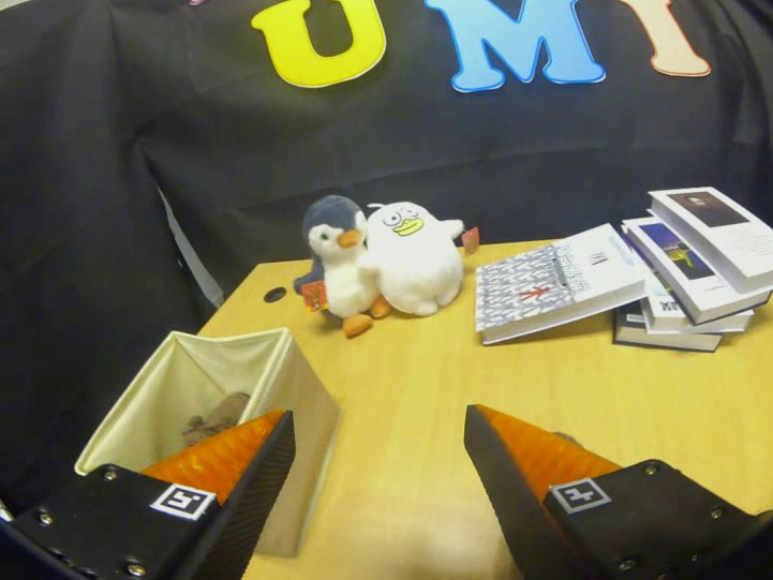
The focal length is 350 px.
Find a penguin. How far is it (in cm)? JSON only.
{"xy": [414, 259], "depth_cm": 52.7}
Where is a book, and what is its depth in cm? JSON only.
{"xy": [570, 278], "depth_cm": 44.1}
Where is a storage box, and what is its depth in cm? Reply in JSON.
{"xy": [199, 369], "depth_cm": 42.2}
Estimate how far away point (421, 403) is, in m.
0.426
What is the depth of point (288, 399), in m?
0.323
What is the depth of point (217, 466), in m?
0.090
